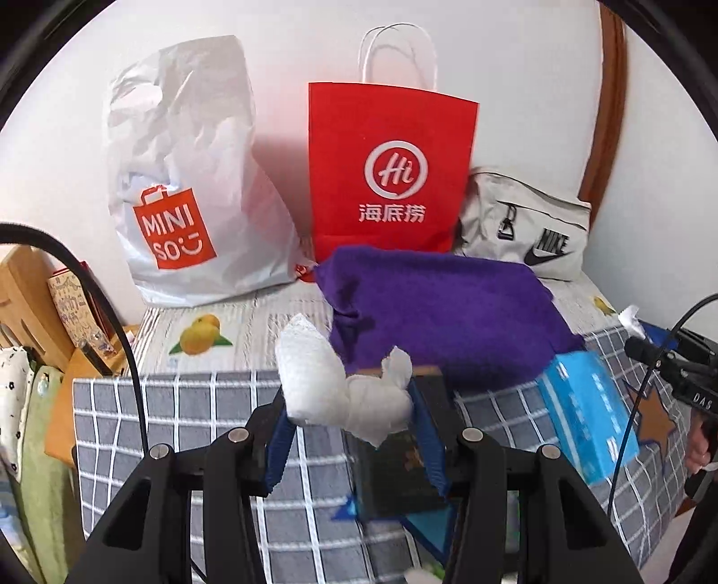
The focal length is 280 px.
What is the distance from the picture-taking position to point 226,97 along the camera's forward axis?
7.12 inches

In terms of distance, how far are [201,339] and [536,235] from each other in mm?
543

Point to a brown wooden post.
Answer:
(605, 112)

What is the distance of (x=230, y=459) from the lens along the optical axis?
61 millimetres

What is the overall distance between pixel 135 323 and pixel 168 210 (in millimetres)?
510

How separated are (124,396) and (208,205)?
8.95 inches

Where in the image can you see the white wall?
(515, 54)

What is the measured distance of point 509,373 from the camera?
10.23 inches

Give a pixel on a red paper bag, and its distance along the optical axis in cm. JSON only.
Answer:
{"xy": [390, 170], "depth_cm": 32.7}

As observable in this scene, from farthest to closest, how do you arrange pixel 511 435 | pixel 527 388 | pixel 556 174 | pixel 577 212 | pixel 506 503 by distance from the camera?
pixel 556 174 > pixel 577 212 > pixel 527 388 > pixel 511 435 > pixel 506 503

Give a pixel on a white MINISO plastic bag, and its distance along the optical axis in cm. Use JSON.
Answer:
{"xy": [188, 179], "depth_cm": 20.8}

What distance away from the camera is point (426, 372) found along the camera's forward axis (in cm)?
22.2

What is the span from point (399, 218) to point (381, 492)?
1.129ft

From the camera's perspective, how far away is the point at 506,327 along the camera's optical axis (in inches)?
13.60

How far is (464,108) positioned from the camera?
0.270 meters

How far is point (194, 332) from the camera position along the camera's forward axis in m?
0.310

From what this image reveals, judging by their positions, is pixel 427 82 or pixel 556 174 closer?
pixel 427 82

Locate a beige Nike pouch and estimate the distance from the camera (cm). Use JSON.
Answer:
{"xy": [525, 224], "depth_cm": 39.0}

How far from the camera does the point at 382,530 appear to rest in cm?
17.7

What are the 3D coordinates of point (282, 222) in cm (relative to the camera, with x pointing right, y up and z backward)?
(-9.4, 11.8, -34.0)

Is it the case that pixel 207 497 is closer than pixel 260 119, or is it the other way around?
pixel 207 497

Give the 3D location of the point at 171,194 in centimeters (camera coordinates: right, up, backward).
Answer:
(-17.9, 11.6, -20.9)
